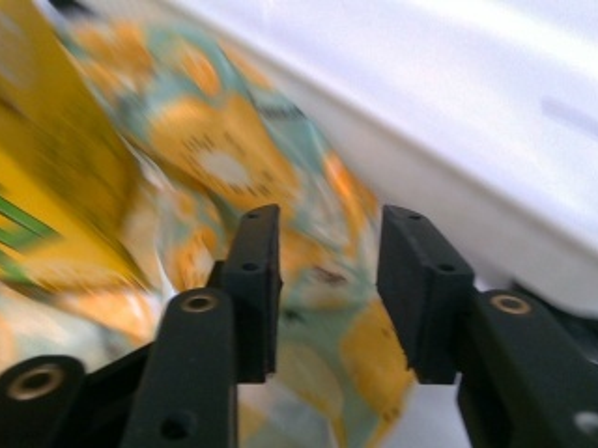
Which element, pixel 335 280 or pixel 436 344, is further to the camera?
pixel 335 280

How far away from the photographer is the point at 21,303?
14.0 centimetres

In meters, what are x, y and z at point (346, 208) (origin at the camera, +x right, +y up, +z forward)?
(0.015, 0.005, 0.131)

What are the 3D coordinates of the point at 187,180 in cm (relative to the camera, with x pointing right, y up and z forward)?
(-3.7, 1.5, 13.6)

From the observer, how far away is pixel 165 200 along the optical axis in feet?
0.44

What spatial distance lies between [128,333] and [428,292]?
0.11 metres

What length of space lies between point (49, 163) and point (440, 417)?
0.14 meters

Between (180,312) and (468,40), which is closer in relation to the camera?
(180,312)

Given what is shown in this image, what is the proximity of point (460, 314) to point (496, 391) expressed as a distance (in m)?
0.02

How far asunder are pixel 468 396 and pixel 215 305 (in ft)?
0.15

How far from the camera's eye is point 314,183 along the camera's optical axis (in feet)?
0.44

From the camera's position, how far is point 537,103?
15.4cm

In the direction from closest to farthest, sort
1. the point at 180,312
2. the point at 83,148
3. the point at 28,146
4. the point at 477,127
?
the point at 180,312 → the point at 28,146 → the point at 83,148 → the point at 477,127

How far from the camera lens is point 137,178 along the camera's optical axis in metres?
0.14

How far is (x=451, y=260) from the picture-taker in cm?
7.8

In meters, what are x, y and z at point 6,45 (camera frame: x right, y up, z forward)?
(-0.064, 0.039, 0.088)

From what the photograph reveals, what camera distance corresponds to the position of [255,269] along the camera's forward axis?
7.6 centimetres

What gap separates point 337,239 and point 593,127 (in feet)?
0.34

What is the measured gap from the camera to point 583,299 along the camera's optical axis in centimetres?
10.8

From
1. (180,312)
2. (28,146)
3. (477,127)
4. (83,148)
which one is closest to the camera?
(180,312)

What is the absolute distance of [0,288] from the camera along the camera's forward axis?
14.1cm

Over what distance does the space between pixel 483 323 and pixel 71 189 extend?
102 millimetres

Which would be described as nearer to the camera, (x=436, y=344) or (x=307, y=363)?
(x=436, y=344)
